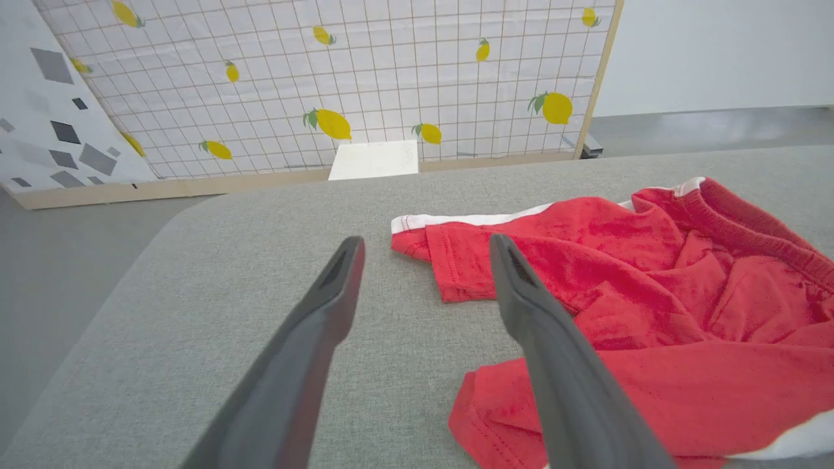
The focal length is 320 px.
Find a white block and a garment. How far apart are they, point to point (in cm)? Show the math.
White block: pixel (386, 158), depth: about 82.1 cm
Garment: pixel (693, 287), depth: about 21.6 cm
Difference in the image plane: about 34.1 cm
Depth difference = 82.1 - 21.6 = 60.5 cm
Straight-line distance = sqrt(difference in the image plane^2 + depth difference^2) = sqrt(34.1^2 + 60.5^2) = 69.4 cm
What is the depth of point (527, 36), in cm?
71.1
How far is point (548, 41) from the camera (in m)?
0.719
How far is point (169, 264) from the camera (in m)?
0.320
